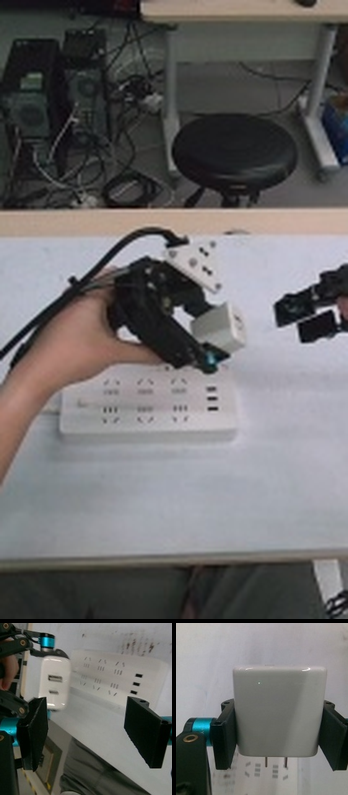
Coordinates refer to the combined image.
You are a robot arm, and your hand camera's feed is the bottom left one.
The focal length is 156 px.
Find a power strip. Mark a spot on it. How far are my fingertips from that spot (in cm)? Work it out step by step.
Where the fingertips would meet: pixel (83, 718), depth ≈ 11.2 cm
Power strip: pixel (120, 677), depth ≈ 28.1 cm
Forward = object depth − fingertip depth = 28.1 − 11.2 = 16.9 cm
Right of the fingertips ≈ 7.9 cm
Down from the fingertips ≈ -6.4 cm
Straight-line distance = √(forward² + right² + down²) = √(16.9² + 7.9² + (-6.4)²) = 19.7 cm
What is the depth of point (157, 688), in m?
0.243
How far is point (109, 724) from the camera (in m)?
0.334
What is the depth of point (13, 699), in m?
0.174
